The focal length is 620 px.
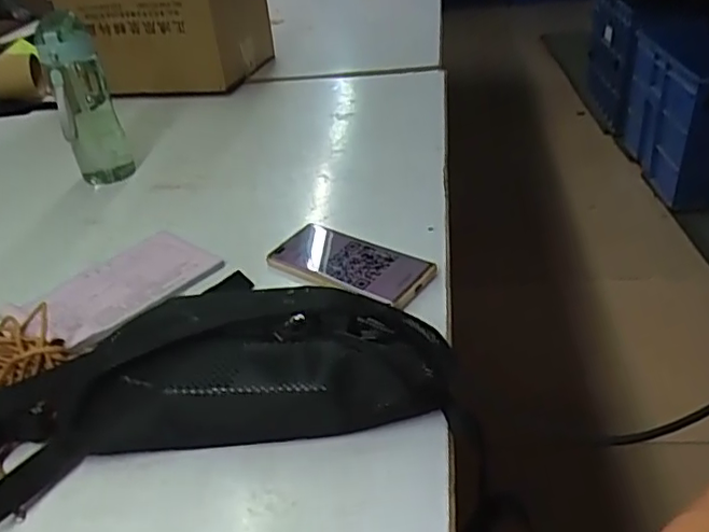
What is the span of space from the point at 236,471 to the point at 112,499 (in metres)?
0.09

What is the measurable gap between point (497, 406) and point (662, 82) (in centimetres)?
120.6

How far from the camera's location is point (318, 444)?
451 millimetres

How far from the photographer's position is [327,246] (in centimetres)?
64.5

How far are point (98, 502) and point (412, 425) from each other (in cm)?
22.4

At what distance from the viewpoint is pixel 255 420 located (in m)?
0.44

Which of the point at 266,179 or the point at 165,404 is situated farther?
the point at 266,179

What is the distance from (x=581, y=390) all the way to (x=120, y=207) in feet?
5.56

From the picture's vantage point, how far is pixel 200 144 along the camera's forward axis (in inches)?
39.61

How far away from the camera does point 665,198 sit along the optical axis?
6.699 feet

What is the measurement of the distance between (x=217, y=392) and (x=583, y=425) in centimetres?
178.3

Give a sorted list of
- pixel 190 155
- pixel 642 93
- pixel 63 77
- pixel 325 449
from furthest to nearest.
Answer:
pixel 642 93, pixel 190 155, pixel 63 77, pixel 325 449

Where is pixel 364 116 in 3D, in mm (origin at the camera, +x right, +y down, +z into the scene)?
(17, -250, 1039)

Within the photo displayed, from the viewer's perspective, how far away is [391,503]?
40.7 centimetres

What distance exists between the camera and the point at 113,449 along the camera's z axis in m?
0.45

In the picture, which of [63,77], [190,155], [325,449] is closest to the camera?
[325,449]

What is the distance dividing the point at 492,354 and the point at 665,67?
3.585 ft

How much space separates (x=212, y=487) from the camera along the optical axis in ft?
1.41

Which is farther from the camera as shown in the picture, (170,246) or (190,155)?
(190,155)

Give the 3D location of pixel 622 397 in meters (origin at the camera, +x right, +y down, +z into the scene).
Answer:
(0.882, 0.435, 2.040)

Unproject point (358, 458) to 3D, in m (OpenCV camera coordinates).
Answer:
(0.003, 0.137, 0.440)

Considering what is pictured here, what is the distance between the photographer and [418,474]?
42.1 cm

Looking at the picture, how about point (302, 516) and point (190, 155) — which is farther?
point (190, 155)
